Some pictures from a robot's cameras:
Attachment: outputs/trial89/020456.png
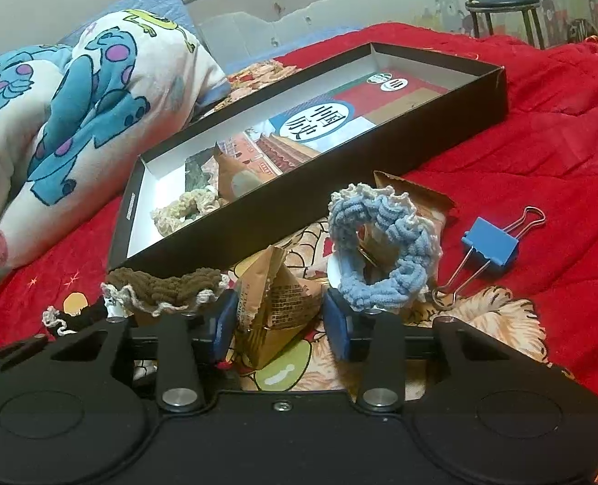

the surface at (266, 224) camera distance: 0.208 meters
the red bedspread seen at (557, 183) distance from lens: 0.156 meters
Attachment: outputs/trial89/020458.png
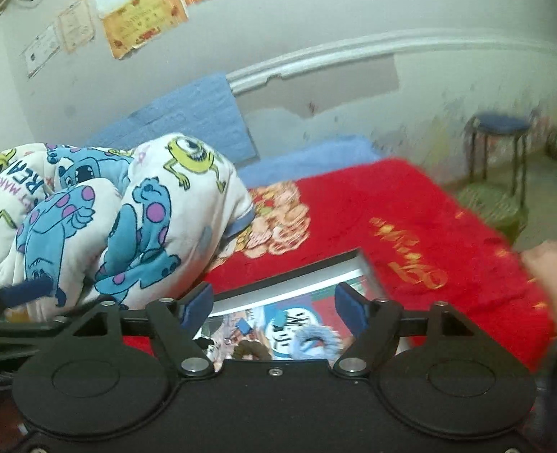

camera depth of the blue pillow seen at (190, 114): 1.015 meters
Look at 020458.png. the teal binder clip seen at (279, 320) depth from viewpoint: 0.362 meters
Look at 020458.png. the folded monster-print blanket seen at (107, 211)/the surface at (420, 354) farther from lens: the folded monster-print blanket seen at (107, 211)
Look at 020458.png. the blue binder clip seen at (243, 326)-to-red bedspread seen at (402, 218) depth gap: 0.094 meters
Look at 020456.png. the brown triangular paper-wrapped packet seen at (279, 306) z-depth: 0.133 meters
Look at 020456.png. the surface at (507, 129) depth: 0.210 meters
